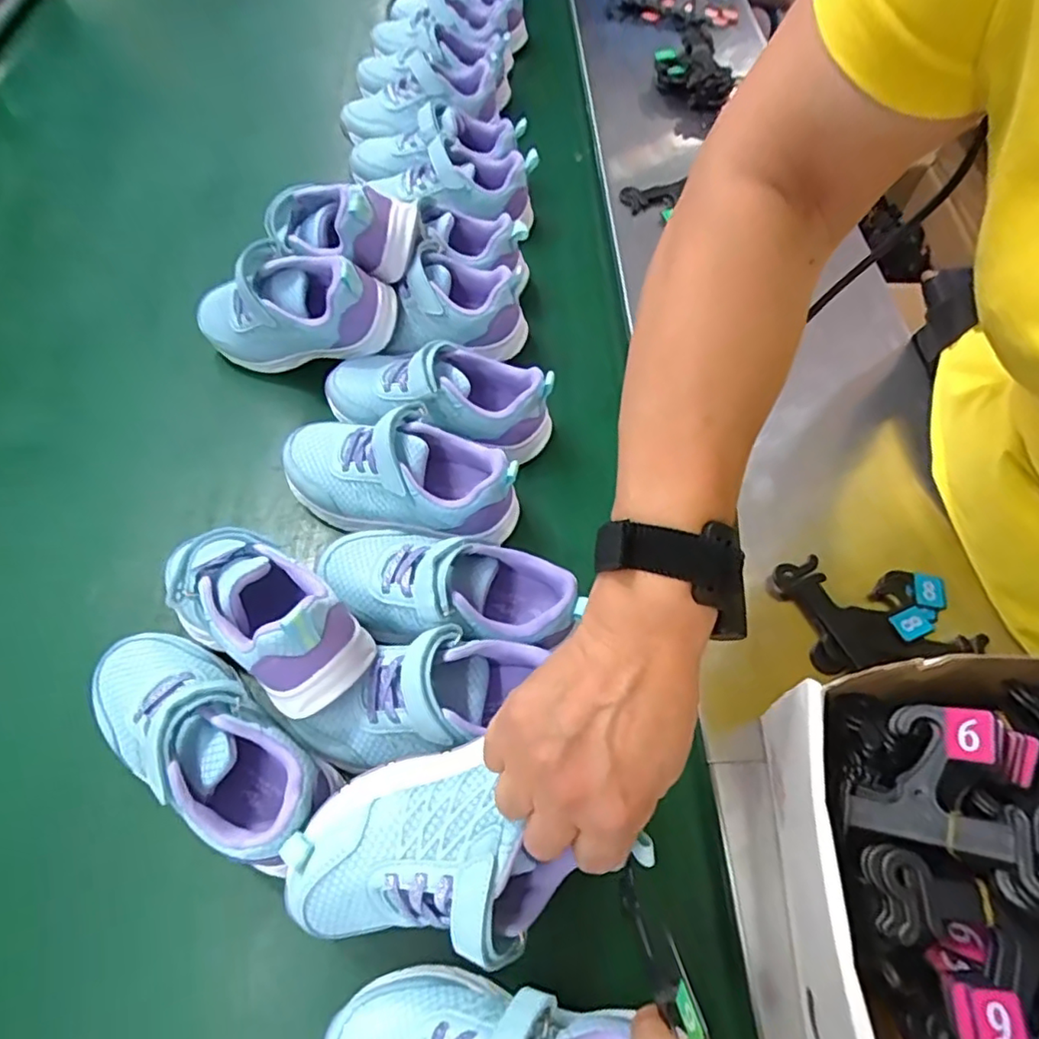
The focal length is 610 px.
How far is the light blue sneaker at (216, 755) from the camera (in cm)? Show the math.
Edges: (110, 646), (298, 830)
Real span parallel to the image plane ≈ 15.1 cm
Span in the image = sqrt((298 - 110)^2 + (830 - 646)^2) = 263 px
Depth = focal length * real span / span in the image = 610 * 15.1 / 263 = 35.0 cm
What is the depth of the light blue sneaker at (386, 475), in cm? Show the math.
Edges: (281, 461), (515, 480)
Real span parallel to the image plane ≈ 17.0 cm
Span in the image = sqrt((515 - 281)^2 + (480 - 461)^2) = 235 px
Depth = focal length * real span / span in the image = 610 * 17.0 / 235 = 44.1 cm
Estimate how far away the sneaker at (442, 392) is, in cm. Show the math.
Edges: (328, 375), (551, 428)
Real span parallel to the image plane ≈ 18.1 cm
Span in the image = sqrt((551 - 328)^2 + (428 - 375)^2) = 229 px
Depth = focal length * real span / span in the image = 610 * 18.1 / 229 = 48.2 cm
